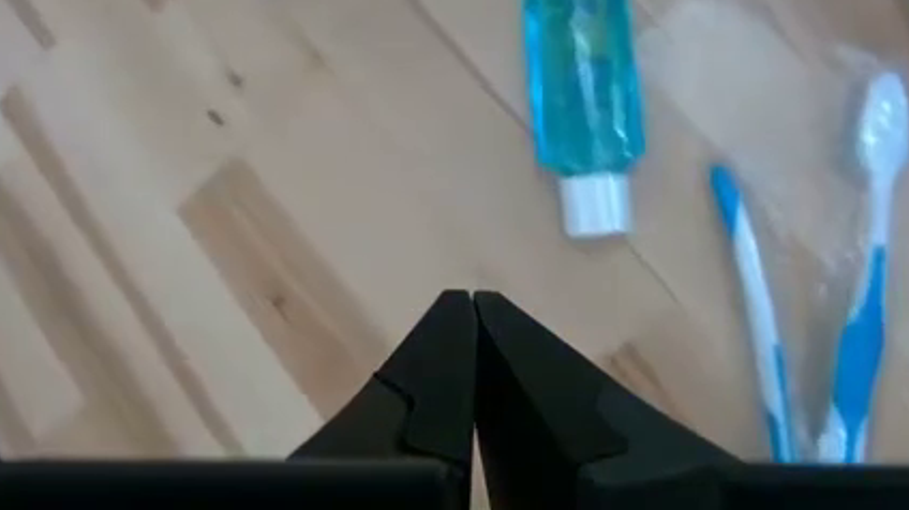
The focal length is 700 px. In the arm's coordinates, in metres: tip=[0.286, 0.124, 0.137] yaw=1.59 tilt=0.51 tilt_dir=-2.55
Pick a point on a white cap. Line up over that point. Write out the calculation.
White cap: at (599, 204)
Spot straight below the gripper: (555, 276)
Error right in the picture ≈ 0.015 m
Error up in the picture ≈ 0.025 m
Picture right, in the arm's axes = (cos(yaw), sin(yaw)) = (cos(1.59), sin(1.59)) = (-0.019, 1.000)
Picture up, in the arm's axes = (-sin(yaw), cos(yaw)) = (-1.000, -0.019)
Move = error right · picture right + error up · picture up = 0.015 · (-0.019, 1.000) + 0.025 · (-1.000, -0.019) = (-0.025, 0.015) m
Target = tip + move = (0.286, 0.124) + (-0.025, 0.015) = (0.261, 0.139) m
Distance to move = √((-0.025)² + 0.015²) = 0.029 m
Lined up before the move (within 0.02 m)? 0.029 ≥ 0.02, so no
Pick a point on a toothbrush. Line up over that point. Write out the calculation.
Toothbrush: at (884, 125)
Spot straight below the gripper: (555, 276)
Error right in the picture ≈ 0.102 m
Error up in the picture ≈ 0.048 m
Picture right, in the arm's axes = (cos(yaw), sin(yaw)) = (cos(1.59), sin(1.59)) = (-0.019, 1.000)
Picture up, in the arm's axes = (-sin(yaw), cos(yaw)) = (-1.000, -0.019)
Move = error right · picture right + error up · picture up = 0.102 · (-0.019, 1.000) + 0.048 · (-1.000, -0.019) = (-0.050, 0.101) m
Target = tip + move = (0.286, 0.124) + (-0.050, 0.101) = (0.236, 0.225) m
Distance to move = √((-0.050)² + 0.101²) = 0.113 m
Lined up before the move (within 0.02 m)? 0.113 ≥ 0.02, so no
